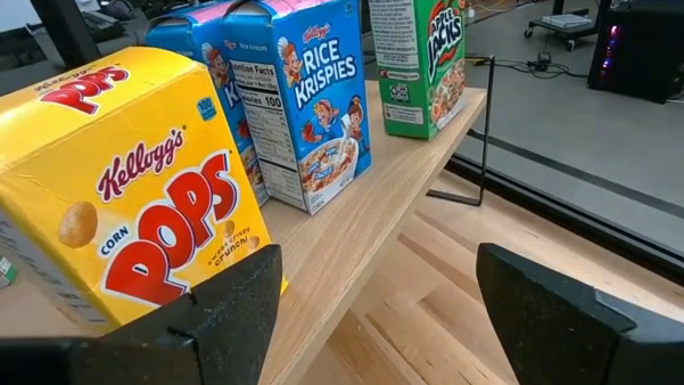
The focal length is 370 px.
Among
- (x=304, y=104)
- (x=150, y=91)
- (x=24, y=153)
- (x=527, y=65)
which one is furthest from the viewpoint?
(x=527, y=65)

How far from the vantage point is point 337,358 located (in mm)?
320

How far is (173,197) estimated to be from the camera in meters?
0.129

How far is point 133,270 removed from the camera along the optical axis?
0.396 ft

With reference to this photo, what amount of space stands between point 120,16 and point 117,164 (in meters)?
1.379

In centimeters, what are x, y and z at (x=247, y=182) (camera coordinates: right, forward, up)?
(-4.0, 15.9, 0.4)

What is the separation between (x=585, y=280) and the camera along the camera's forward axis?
34.0 centimetres

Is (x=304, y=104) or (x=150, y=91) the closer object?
(x=150, y=91)

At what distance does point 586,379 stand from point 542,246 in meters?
0.360

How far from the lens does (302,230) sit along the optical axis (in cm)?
23.8

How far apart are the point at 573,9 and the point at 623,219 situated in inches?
118.17

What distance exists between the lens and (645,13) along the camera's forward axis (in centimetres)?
206.9

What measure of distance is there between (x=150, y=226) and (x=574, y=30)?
3780 millimetres

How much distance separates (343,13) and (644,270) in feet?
1.164

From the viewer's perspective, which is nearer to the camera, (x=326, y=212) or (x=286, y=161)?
(x=286, y=161)

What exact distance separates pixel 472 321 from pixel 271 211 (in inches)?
8.15

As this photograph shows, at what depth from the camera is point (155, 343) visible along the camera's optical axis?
54mm

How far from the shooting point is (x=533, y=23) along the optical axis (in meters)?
3.382

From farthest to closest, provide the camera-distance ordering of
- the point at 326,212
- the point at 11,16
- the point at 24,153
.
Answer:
the point at 11,16 > the point at 326,212 > the point at 24,153

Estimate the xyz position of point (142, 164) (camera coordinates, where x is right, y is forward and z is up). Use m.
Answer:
(-0.063, 0.117, 0.009)

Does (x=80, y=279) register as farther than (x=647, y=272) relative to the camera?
No

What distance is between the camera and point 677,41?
2.000 m

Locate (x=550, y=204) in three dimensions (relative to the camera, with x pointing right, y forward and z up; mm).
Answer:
(231, 405, -13)
